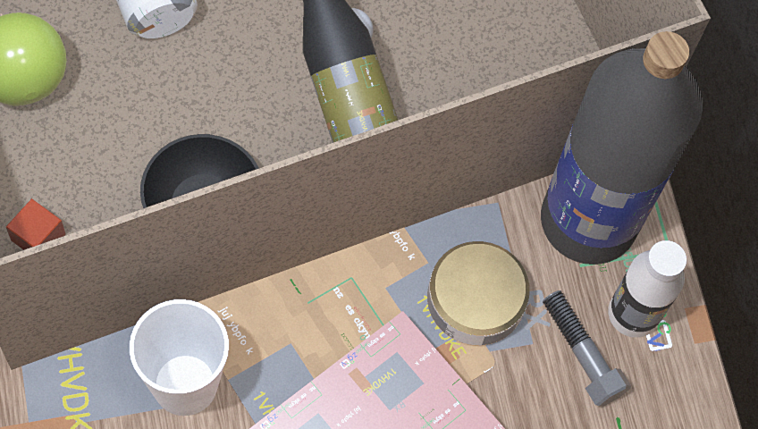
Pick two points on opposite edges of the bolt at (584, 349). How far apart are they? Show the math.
Real span ≈ 10.6 cm
Opposite edges: (550, 294), (615, 399)
Apparent span = √((615 − 550)² + (399 − 294)²) = 123 px
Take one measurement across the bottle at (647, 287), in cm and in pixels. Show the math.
Real span ≈ 4.4 cm
Opposite edges: (625, 274), (672, 302)
Apparent span = √((672 − 625)² + (302 − 274)²) = 55 px
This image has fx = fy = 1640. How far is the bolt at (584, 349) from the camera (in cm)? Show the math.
Distance from the camera = focal length × real span / apparent span = 1640 × 10.6 / 123 = 141.3 cm
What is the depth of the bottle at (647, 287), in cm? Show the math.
Distance from the camera = focal length × real span / apparent span = 1640 × 4.4 / 55 = 131.2 cm
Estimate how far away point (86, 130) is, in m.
1.46
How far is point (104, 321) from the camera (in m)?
1.35
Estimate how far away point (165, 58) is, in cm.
149.0
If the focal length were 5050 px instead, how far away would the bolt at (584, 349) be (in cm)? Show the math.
Distance from the camera = focal length × real span / apparent span = 5050 × 10.6 / 123 = 435.2 cm
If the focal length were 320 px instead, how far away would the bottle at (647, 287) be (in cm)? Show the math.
Distance from the camera = focal length × real span / apparent span = 320 × 4.4 / 55 = 25.6 cm
